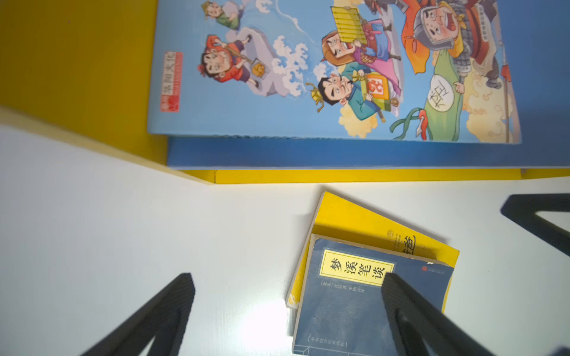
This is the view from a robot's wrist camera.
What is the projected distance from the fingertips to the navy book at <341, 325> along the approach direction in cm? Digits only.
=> 7.5
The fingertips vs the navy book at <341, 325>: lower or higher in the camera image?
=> higher
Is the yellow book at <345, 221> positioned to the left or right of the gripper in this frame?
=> right
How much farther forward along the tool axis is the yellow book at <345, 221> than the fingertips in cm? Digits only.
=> 14.9
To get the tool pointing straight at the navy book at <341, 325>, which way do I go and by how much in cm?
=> right: 6.8, down: 17.9
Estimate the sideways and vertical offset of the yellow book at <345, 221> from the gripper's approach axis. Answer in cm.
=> right: 8.0, down: 9.0
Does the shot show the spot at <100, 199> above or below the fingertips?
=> above
